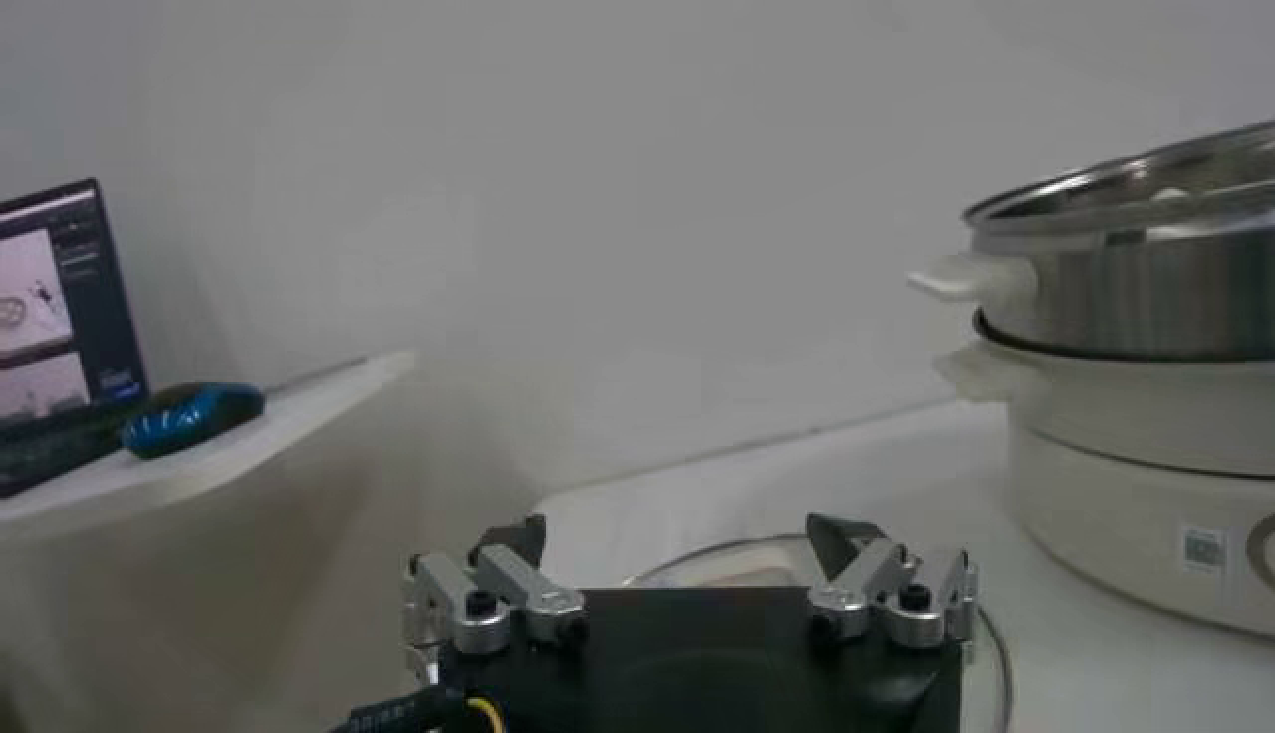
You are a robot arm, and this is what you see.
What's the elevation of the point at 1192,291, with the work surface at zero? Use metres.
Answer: 0.181m
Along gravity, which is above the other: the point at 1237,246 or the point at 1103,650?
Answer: the point at 1237,246
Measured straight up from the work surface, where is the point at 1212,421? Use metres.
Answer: 0.119m
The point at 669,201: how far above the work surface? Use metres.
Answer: 0.278m
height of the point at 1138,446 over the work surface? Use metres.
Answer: 0.100m
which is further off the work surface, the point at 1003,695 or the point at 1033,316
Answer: the point at 1033,316
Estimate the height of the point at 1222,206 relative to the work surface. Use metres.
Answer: 0.215m
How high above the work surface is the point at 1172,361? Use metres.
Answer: 0.149m
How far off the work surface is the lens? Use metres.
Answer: 0.272m
